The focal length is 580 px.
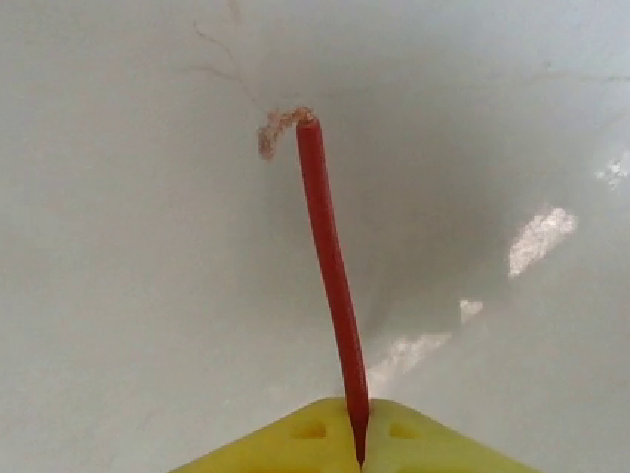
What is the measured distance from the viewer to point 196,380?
0.118 metres

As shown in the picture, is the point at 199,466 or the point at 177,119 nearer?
the point at 199,466

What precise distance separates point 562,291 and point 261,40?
6.8 centimetres

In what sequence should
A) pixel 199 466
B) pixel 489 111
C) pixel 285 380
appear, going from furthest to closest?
pixel 285 380
pixel 489 111
pixel 199 466

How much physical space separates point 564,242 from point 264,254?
5.3 cm

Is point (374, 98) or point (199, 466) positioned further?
point (374, 98)

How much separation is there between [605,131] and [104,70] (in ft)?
0.273

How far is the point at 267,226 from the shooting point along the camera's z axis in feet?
0.344

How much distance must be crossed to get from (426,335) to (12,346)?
3.22 inches

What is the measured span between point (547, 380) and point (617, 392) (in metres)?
0.014

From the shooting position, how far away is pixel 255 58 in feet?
0.310

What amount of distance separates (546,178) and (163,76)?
6.6 centimetres

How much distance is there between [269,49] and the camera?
9.4 centimetres

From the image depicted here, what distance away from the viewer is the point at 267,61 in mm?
94

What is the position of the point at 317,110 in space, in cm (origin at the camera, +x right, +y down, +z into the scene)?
(0.1, -2.1, 9.6)

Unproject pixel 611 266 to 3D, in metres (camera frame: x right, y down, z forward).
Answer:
(0.053, 0.005, 0.100)

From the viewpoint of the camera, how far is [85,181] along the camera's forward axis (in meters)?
0.105

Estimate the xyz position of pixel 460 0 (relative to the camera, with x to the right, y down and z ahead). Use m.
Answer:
(0.022, -0.036, 0.088)

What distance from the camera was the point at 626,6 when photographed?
85mm

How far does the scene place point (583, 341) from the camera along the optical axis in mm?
106

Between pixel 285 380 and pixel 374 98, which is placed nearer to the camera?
pixel 374 98

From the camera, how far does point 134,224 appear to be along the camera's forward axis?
0.352 ft

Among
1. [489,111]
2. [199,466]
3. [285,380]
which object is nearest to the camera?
[199,466]
